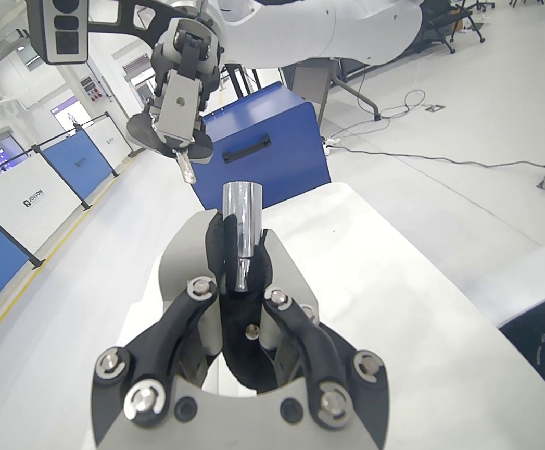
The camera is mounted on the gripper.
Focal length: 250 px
1. Pick the nearer of the spot at [53, 216] and the spot at [226, 316]. Tell me briefly.
The closer one is the spot at [226, 316].
2. From the camera, how far is the spot at [100, 335]? Tell me briefly.
Depth: 1.37 m.
3. I'd like the distance from the camera to the spot at [60, 163]. Tell me briefly.
It's 3.53 m away.
4. What margin of depth does the spot at [361, 103] have over the spot at [430, 242]? Tell me briefly.
Looks like 1.74 m.
